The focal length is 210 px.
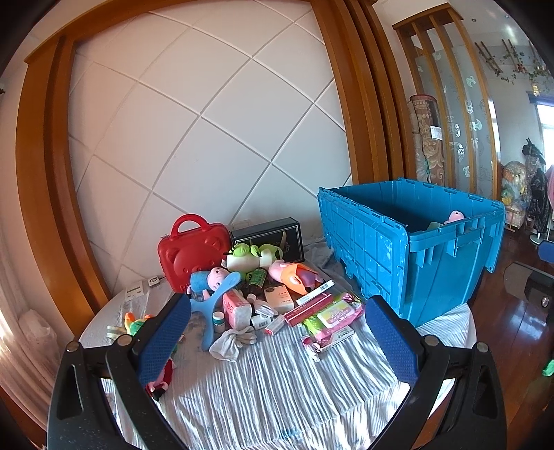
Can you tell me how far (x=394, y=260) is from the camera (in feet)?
1.103

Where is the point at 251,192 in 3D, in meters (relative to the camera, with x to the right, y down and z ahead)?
(-0.117, -0.200, 1.016)

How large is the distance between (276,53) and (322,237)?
40.96 inches

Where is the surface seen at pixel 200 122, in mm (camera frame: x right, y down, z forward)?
(-347, -521, 852)

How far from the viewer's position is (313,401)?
324 mm

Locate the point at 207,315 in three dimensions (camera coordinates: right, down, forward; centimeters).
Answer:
(-20.8, 25.0, 59.4)

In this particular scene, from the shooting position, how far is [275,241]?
847mm

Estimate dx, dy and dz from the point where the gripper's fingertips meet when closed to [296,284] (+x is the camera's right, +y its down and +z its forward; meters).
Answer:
(0.064, 0.112, 0.480)

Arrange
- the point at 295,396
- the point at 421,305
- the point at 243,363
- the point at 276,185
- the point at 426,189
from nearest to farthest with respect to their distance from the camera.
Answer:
1. the point at 295,396
2. the point at 421,305
3. the point at 243,363
4. the point at 426,189
5. the point at 276,185

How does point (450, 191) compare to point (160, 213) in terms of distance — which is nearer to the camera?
point (450, 191)

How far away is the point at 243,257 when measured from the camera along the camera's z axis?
737 millimetres

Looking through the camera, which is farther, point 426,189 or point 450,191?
point 426,189

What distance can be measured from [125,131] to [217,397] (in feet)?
3.638

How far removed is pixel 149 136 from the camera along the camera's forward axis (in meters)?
0.793

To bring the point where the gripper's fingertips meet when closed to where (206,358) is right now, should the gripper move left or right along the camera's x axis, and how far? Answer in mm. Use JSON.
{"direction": "left", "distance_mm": 182}

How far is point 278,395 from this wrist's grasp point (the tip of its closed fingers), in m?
0.376

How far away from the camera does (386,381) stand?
319mm

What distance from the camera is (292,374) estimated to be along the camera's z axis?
401mm

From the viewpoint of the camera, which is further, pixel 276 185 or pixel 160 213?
pixel 276 185

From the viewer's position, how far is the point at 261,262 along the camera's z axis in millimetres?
761

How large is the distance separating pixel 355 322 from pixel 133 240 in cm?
102.5

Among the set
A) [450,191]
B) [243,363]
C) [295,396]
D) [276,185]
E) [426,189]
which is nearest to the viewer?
[295,396]

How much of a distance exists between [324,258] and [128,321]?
0.777 m

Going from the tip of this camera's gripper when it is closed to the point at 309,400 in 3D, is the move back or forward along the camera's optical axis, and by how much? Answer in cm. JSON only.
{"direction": "forward", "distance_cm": 19.8}

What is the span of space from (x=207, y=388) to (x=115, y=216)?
897mm

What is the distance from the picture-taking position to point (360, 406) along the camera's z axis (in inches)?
11.45

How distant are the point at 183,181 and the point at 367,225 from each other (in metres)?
0.822
